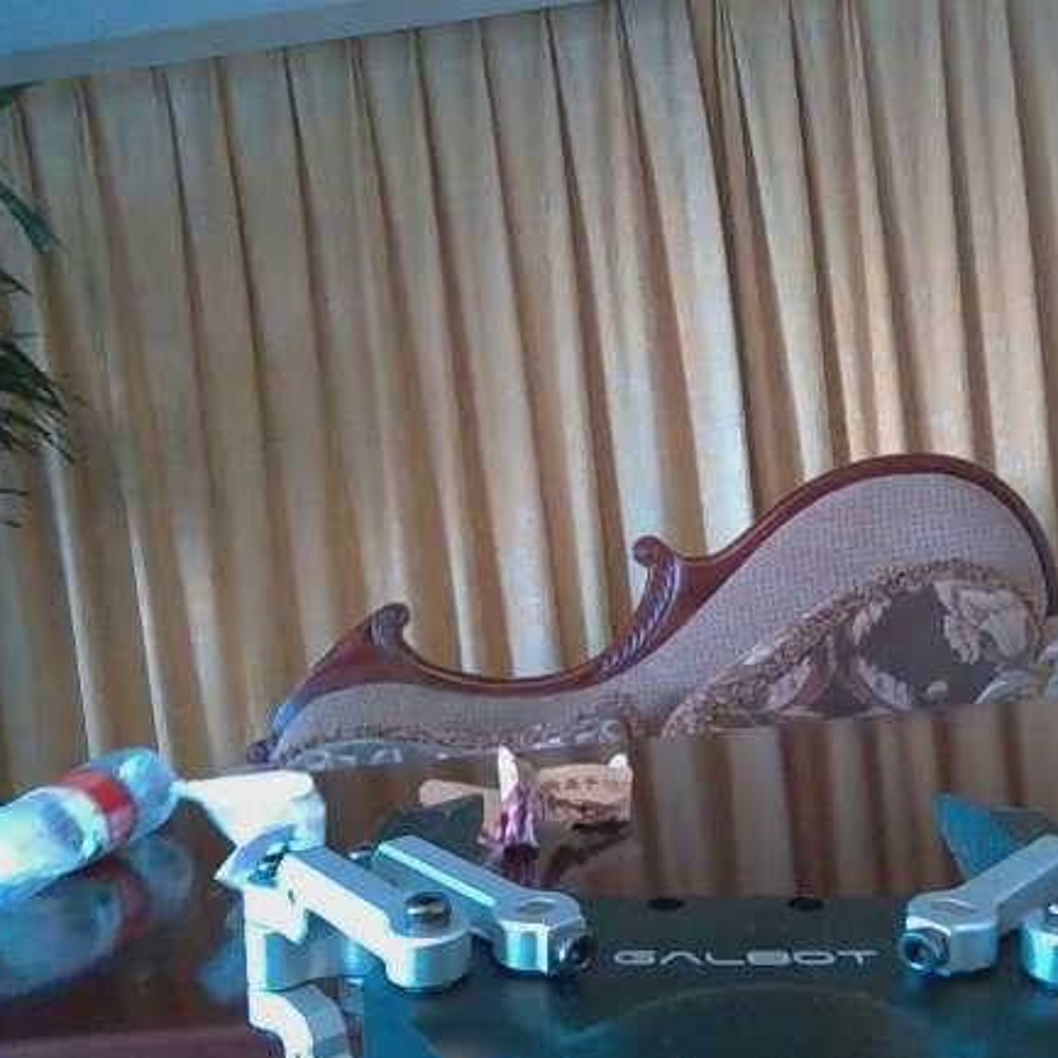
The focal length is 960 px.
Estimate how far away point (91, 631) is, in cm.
258.3
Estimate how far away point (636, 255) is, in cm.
246.5
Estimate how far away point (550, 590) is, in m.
2.52
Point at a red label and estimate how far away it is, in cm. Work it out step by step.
Location: (94, 783)
Endpoints: (80, 770), (129, 834)
Apparent size = sqrt((129 - 80)**2 + (834 - 770)**2) = 81 px
True size ~ 5.1 cm
Distance from the camera = focal length * true size / apparent size = 960 * 5.1 / 81 = 60.4 cm
